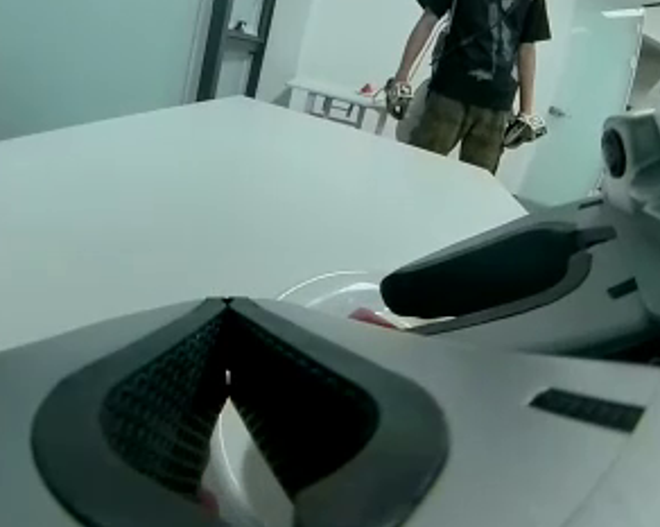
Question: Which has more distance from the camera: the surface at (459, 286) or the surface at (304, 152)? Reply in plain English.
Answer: Measured from the camera, the farther of the surface at (304, 152) and the surface at (459, 286) is the surface at (304, 152).

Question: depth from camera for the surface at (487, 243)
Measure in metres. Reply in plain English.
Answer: The picture puts the surface at (487, 243) at a depth of 0.162m.

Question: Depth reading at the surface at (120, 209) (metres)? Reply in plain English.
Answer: The picture puts the surface at (120, 209) at a depth of 0.225m.

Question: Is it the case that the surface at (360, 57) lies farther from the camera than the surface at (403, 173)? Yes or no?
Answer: yes

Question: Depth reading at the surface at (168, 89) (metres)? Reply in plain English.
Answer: In camera coordinates, the surface at (168, 89) has a depth of 1.137m.

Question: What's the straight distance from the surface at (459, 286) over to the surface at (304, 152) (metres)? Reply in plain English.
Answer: As the crow flies, the surface at (459, 286) to the surface at (304, 152) is 0.387m.

